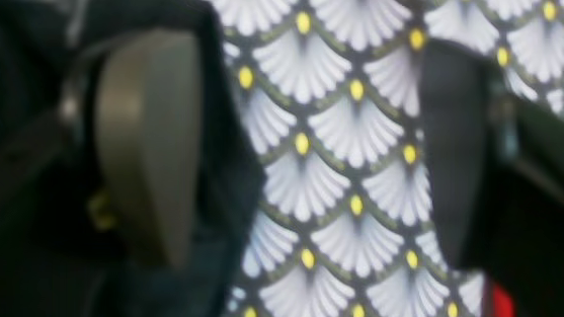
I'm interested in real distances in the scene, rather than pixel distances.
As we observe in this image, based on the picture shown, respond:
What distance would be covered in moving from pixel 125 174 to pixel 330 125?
0.110 m

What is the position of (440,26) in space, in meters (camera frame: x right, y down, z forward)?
(0.055, -0.046, 0.187)

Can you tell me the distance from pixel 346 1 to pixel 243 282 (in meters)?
0.099

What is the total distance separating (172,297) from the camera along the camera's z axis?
0.584 feet

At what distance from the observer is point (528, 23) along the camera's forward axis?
0.195 m

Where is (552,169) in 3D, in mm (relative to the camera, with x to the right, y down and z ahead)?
(37, 1, 74)

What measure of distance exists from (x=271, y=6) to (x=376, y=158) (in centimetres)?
6.3

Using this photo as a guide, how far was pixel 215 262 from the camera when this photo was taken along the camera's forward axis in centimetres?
18.1

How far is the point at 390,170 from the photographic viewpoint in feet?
0.637

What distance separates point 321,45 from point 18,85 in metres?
0.092

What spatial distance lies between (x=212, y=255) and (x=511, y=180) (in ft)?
0.385

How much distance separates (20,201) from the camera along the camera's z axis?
73 mm

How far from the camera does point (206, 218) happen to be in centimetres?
17.8

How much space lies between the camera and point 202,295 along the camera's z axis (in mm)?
181

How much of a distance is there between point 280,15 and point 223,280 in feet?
0.285

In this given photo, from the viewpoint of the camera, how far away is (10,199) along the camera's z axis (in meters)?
0.073

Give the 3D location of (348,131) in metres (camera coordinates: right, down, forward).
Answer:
(0.023, -0.010, 0.188)

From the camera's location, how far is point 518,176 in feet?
0.255
